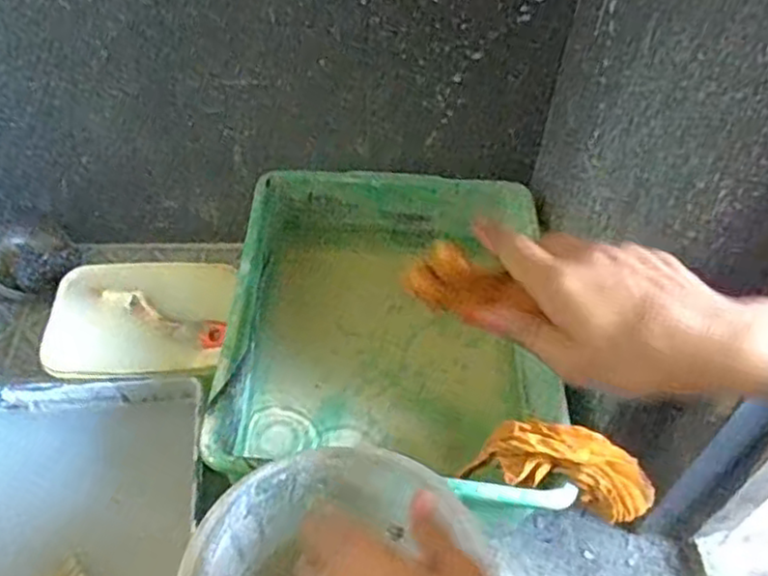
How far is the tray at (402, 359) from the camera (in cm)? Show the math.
Opposite edges: (201, 419), (569, 419)
Real size: about 37.4 cm
Size in the image = 569 - 201 = 368 px
Focal length: about 710 px
Distance = focal length * real size / size in the image = 710 * 37.4 / 368 = 72.2 cm
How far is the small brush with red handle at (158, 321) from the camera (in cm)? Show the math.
Opposite edges: (100, 295), (224, 339)
Real size: about 13.4 cm
Size in the image = sqrt((224 - 100)^2 + (339 - 295)^2) = 132 px
Distance = focal length * real size / size in the image = 710 * 13.4 / 132 = 72.1 cm
